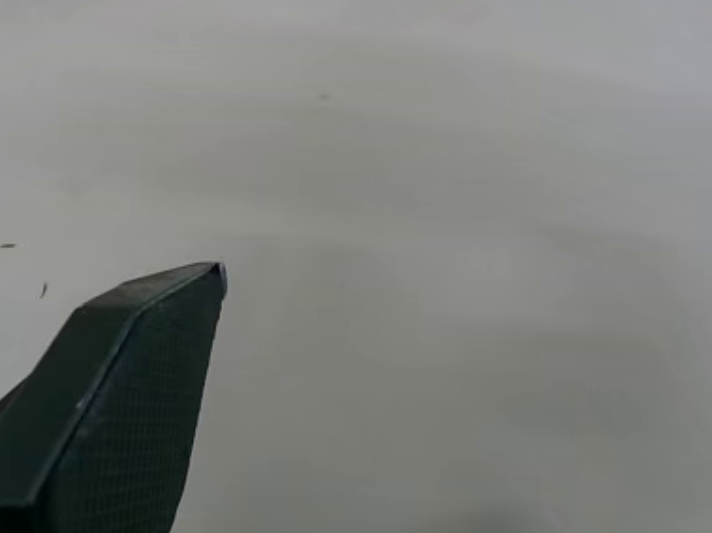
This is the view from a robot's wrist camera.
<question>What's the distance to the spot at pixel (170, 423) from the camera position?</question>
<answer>about 3.2 in</answer>
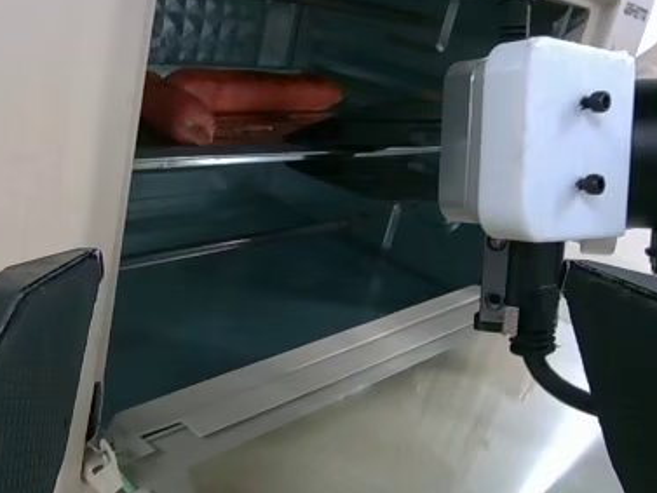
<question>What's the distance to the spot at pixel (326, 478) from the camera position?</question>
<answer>about 11.0 in</answer>
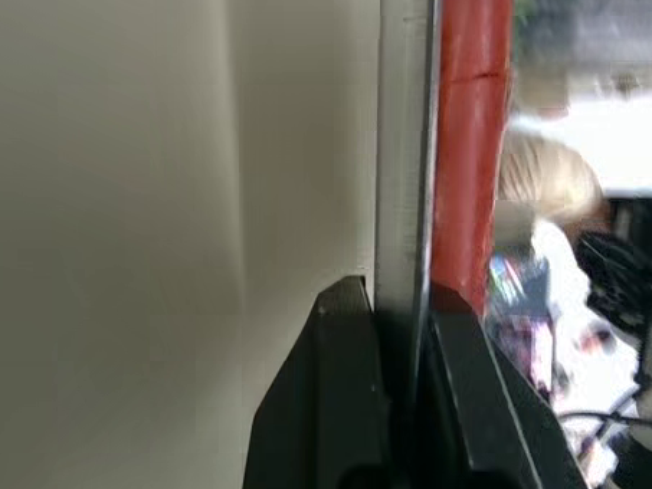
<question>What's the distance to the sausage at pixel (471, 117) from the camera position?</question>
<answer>about 3.5 in</answer>
